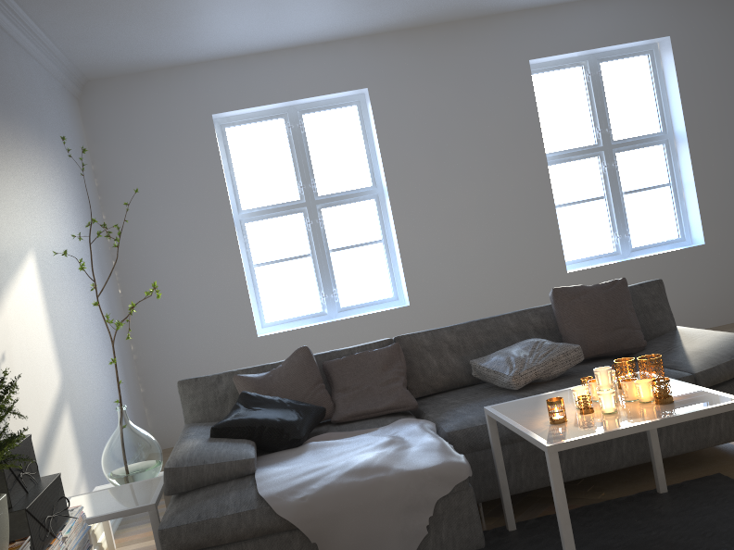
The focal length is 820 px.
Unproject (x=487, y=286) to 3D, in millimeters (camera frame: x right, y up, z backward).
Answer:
(951, -93, -6504)

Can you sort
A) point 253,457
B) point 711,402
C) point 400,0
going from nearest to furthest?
point 711,402 → point 253,457 → point 400,0

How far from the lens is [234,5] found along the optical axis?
5.01 metres

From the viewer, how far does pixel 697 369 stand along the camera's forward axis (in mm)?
3458

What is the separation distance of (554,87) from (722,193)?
1628 millimetres

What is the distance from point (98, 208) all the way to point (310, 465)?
3.63 metres

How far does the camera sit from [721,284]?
677cm

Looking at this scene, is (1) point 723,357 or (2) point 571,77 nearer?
(1) point 723,357

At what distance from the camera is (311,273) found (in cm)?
658

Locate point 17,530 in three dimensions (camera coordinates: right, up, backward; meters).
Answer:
(-1.01, -0.74, -2.36)

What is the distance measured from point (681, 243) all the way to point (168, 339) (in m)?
4.29

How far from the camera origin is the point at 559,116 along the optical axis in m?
6.83

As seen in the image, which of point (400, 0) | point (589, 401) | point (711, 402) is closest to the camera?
point (711, 402)

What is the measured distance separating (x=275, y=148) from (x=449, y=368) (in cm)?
307

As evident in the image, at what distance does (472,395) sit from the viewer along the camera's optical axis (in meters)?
3.81

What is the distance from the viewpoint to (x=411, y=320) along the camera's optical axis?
21.1 ft

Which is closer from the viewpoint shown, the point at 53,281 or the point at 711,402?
the point at 711,402

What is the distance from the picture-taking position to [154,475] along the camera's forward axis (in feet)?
12.3

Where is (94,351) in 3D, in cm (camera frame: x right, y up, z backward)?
(-161, -45, -488)

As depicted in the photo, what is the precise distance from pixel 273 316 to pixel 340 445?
3343 millimetres

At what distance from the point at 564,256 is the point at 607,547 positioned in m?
4.22

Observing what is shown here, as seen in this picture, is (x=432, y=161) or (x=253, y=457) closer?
(x=253, y=457)

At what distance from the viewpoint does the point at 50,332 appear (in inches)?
157
